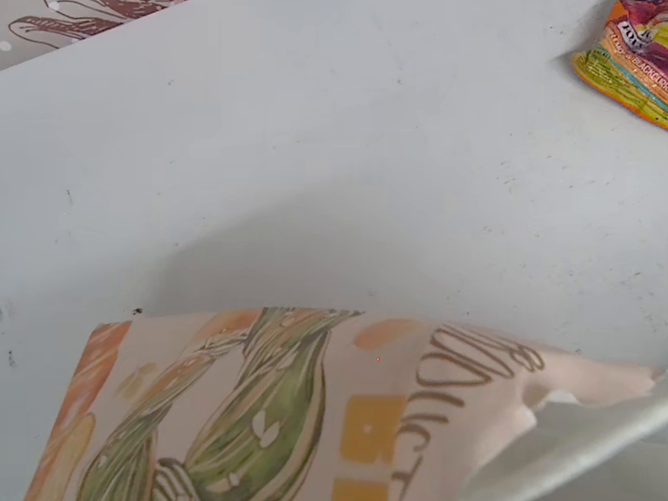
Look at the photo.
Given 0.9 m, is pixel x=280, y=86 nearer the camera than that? Yes.
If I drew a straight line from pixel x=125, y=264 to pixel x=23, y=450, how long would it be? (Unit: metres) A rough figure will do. 0.12 m.
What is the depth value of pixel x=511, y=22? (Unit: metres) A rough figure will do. 0.47 m.
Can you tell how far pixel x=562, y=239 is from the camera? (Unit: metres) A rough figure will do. 0.39 m.
